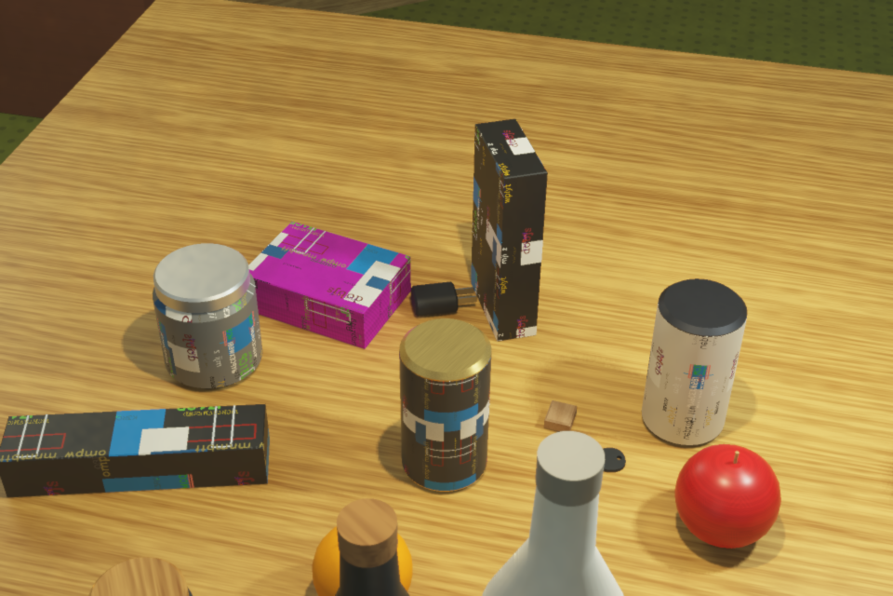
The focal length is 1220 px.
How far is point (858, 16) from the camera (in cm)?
324.5
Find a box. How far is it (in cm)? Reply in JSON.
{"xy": [135, 450], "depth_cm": 90.0}
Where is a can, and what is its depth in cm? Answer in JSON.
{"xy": [693, 360], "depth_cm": 90.2}
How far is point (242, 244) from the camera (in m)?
1.16
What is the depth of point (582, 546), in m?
0.56
